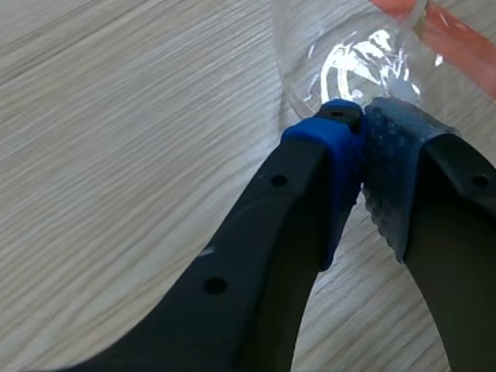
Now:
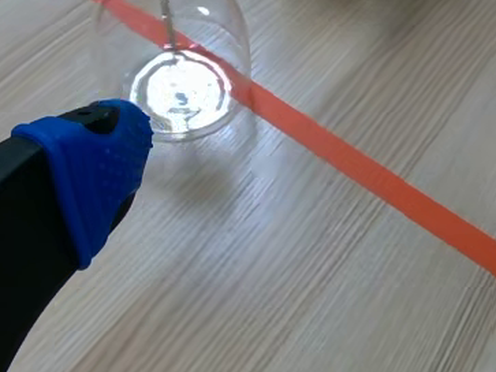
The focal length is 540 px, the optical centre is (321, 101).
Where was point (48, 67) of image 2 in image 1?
[186, 11]
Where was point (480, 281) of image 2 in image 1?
out of view
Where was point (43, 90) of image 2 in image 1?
[171, 47]
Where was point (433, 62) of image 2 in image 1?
out of view
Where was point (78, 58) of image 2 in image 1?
[234, 2]
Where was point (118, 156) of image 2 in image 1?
on the gripper
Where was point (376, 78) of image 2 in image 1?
out of view
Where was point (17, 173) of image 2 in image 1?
on the gripper
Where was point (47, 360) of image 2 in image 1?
out of view
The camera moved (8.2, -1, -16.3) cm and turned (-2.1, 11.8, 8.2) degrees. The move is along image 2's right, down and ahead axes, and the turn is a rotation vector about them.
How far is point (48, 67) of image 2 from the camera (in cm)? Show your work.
Match in image 1: (186, 11)
Lens distortion: small
With the camera's turn undone = (186, 11) rotated by (2.1, -11.8, -8.2) degrees = (44, 13)
Parallax in y = 13 - 67 = -54 px
Pixels from centre = 13 - 101 = -88 px
Depth = (focal length * move down - pixels from centre * move ahead) / parallax = (540 * (-1) - (-88) * (-16.3)) / (-54) = (-540 - 1434.4) / (-54) = -1974.4 / (-54) = 36.6 cm
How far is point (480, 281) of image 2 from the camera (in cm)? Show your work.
Match in image 1: out of view, so can't triangulate
Estimated depth ~ 31.0 cm
